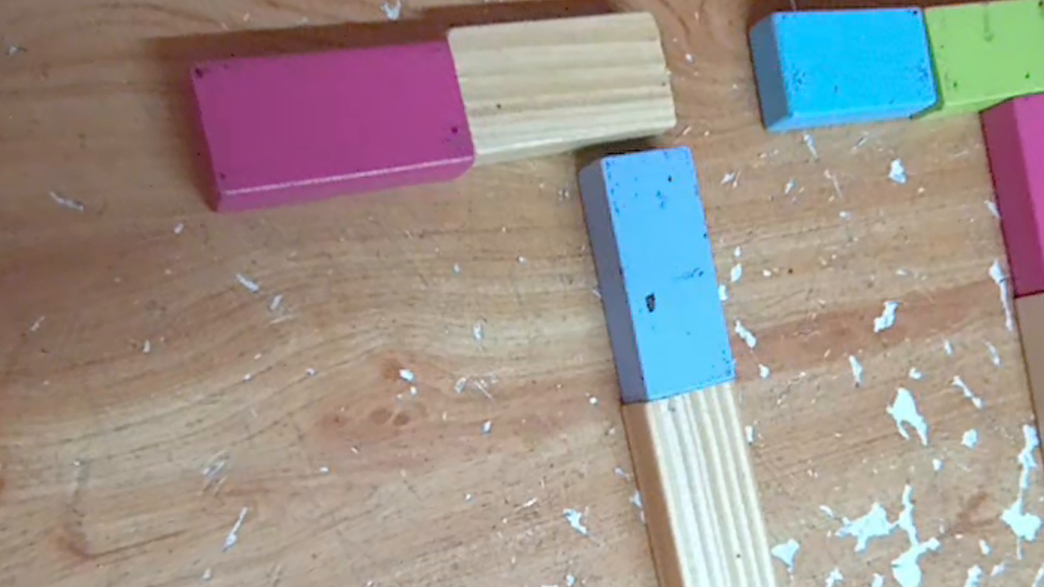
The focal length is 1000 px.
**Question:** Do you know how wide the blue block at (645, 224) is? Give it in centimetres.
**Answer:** Roughly 3.1cm.

